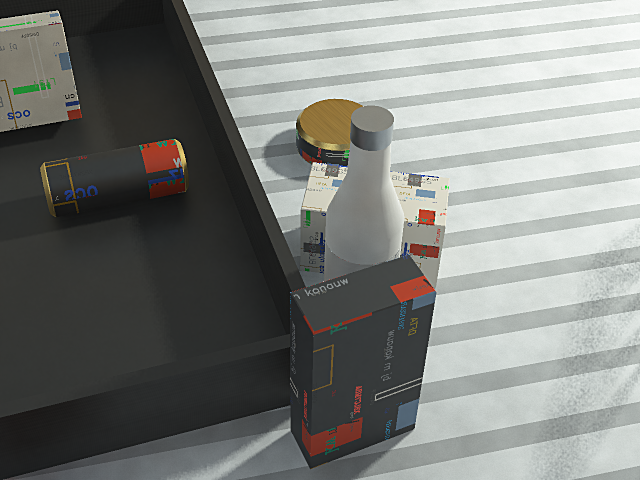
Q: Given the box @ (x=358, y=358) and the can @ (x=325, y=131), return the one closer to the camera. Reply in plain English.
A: The box is closest.
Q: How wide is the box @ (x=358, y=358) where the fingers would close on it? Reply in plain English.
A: Maybe 98 mm.
